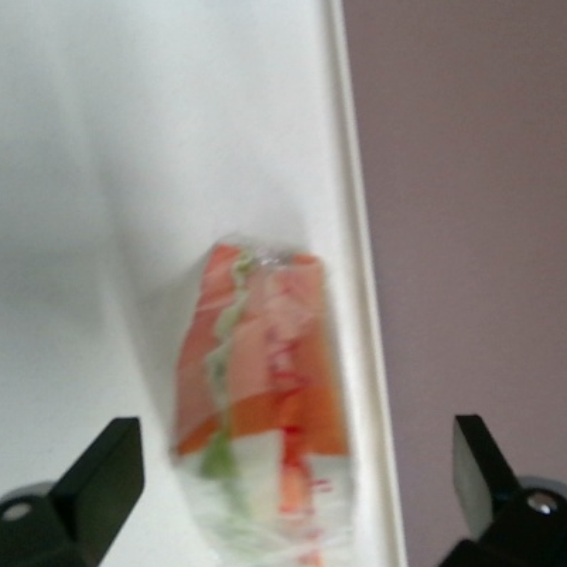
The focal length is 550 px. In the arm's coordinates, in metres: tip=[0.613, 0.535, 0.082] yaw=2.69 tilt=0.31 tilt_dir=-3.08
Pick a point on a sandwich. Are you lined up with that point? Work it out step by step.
Sandwich: at (260, 392)
Where the gripper would land: (283, 394)
Gap right in the image ≈ -0.008 m
Gap up in the image ≈ 0.001 m
Image right, in the arm's axes = (cos(yaw), sin(yaw)) = (cos(2.69), sin(2.69)) = (-0.900, 0.436)
Image up, in the arm's axes = (-sin(yaw), cos(yaw)) = (-0.436, -0.900)
Move = gap right * image right + gap up * image up = -0.008 * (-0.900, 0.436) + 0.001 * (-0.436, -0.900) = (0.007, -0.004) m
Goal = tip + move = (0.613, 0.535) + (0.007, -0.004) = (0.620, 0.531) m
Distance to move = sqrt(0.007^2 + (-0.004)^2) = 0.008 m
Lined up (within 0.02 m)? 0.008 < 0.02, so yes
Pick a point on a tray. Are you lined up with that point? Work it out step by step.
Tray: at (48, 177)
Where the gripper would land: (283, 394)
Gap right in the image ≈ -0.084 m
Gap up in the image ≈ 0.080 m
Image right, in the arm's axes = (cos(yaw), sin(yaw)) = (cos(2.69), sin(2.69)) = (-0.900, 0.436)
Image up, in the arm's axes = (-sin(yaw), cos(yaw)) = (-0.436, -0.900)
Move = gap right * image right + gap up * image up = -0.084 * (-0.900, 0.436) + 0.080 * (-0.436, -0.900) = (0.041, -0.109) m
Goal = tip + move = (0.613, 0.535) + (0.041, -0.109) = (0.654, 0.426) m
Distance to move = sqrt(0.041^2 + (-0.109)^2) = 0.116 m
Lined up (within 0.02 m)? 0.116 >= 0.02, so no
